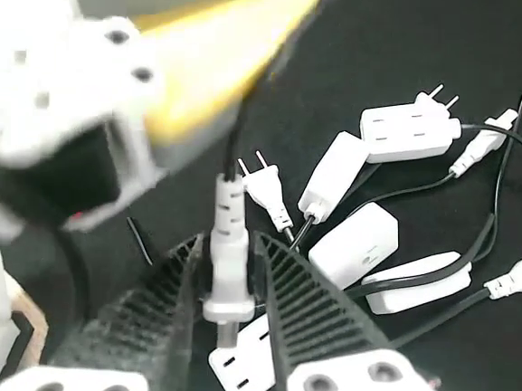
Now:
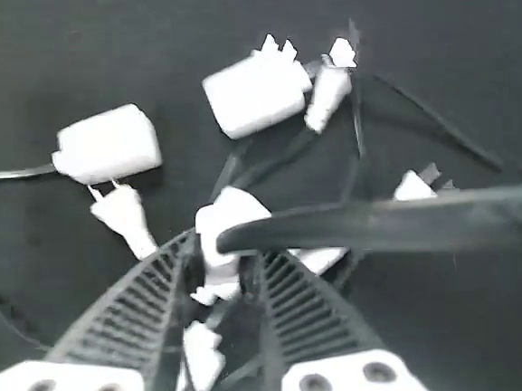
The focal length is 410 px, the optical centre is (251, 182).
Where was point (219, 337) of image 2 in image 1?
hidden
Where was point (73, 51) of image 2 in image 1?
hidden
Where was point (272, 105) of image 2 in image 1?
[426, 146]
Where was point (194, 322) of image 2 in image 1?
hidden
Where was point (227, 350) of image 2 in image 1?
hidden
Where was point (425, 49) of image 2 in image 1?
out of view
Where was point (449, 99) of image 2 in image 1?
out of view
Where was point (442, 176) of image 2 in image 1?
out of view
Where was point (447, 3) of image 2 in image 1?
out of view
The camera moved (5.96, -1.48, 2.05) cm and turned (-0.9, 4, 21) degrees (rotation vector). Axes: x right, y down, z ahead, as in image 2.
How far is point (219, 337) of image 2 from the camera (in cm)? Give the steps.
Match in image 1: hidden, so can't triangulate
Depth ≈ 20.9 cm
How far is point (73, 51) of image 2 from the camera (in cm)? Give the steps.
Match in image 1: hidden, so can't triangulate
Depth ≈ 27.1 cm
